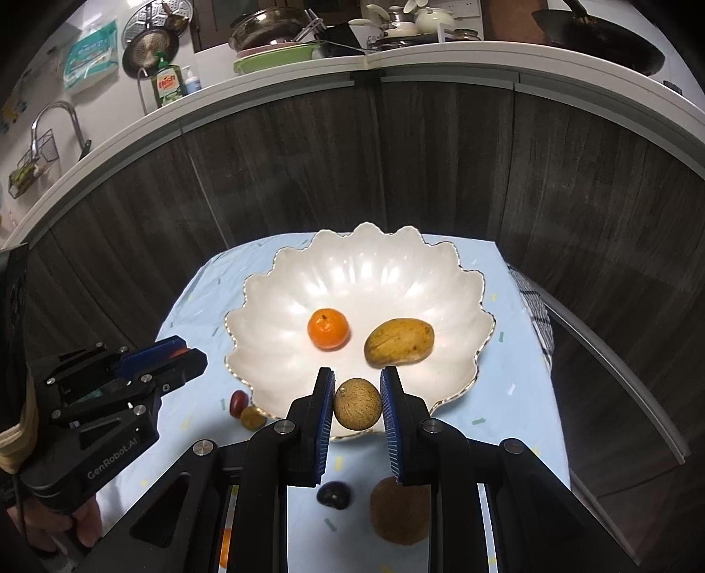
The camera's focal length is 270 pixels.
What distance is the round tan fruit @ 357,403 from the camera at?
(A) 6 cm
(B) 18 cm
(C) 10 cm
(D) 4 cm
(C)
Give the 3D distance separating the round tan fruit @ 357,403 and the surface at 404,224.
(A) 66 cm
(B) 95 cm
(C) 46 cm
(A)
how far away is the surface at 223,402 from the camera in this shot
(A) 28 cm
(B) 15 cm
(A)
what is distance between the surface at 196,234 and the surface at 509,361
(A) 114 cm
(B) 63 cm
(B)
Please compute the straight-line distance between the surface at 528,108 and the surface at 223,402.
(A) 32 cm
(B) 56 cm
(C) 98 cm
(B)
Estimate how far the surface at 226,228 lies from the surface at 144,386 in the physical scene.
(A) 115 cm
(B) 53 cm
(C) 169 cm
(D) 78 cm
(B)
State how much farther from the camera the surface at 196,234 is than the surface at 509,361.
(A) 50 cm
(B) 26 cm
(B)
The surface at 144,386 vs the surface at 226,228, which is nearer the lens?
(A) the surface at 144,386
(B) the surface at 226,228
(A)
